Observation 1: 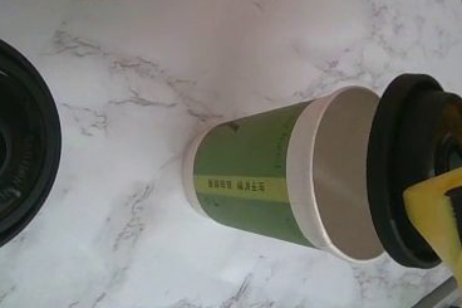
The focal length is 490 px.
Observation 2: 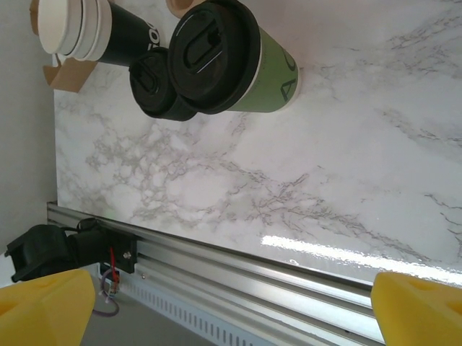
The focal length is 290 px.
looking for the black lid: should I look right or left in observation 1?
right
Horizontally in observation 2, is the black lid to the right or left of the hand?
left
